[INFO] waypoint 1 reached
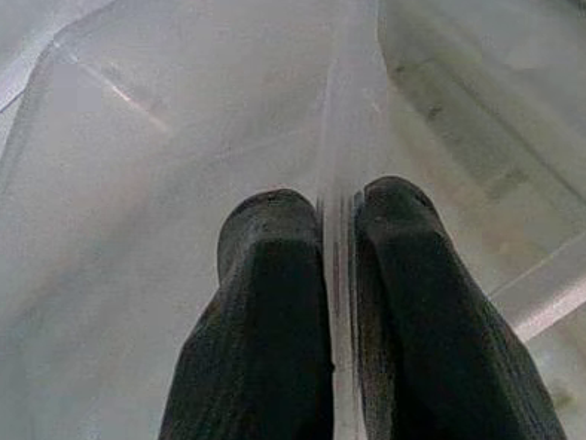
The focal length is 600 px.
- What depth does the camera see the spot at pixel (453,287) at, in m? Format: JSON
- {"result_m": 0.068}
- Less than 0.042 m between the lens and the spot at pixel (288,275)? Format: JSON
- {"result": false}
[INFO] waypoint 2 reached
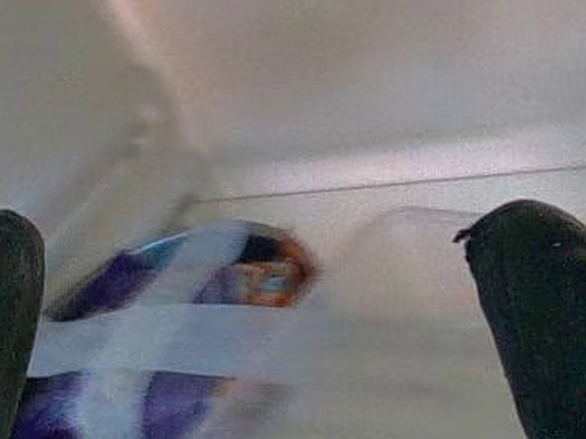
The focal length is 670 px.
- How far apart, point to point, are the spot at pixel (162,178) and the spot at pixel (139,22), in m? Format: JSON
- {"result_m": 0.093}
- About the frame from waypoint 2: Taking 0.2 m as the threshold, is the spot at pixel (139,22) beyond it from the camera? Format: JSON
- {"result": true}
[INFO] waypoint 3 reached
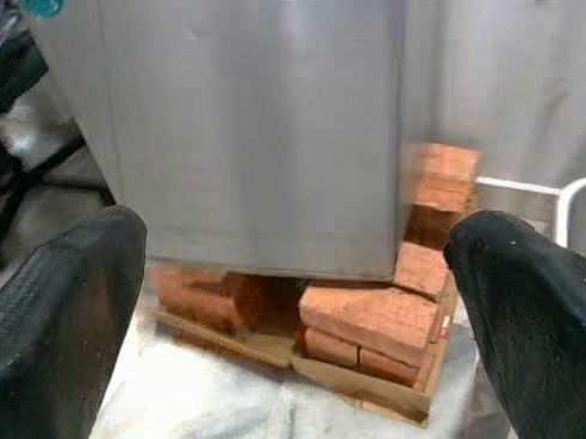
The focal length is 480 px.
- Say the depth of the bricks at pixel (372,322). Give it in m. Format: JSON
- {"result_m": 0.723}
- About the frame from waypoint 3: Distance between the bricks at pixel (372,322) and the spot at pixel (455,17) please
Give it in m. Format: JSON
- {"result_m": 0.543}
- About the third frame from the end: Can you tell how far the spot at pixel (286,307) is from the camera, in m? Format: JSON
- {"result_m": 0.067}
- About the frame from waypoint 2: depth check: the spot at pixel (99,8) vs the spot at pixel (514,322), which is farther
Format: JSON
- {"result": "spot at pixel (99,8)"}
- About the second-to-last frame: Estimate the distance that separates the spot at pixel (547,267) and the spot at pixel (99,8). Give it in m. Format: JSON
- {"result_m": 0.330}
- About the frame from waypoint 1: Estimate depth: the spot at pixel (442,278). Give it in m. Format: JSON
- {"result_m": 0.069}
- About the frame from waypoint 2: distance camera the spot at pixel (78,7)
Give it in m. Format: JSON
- {"result_m": 0.346}
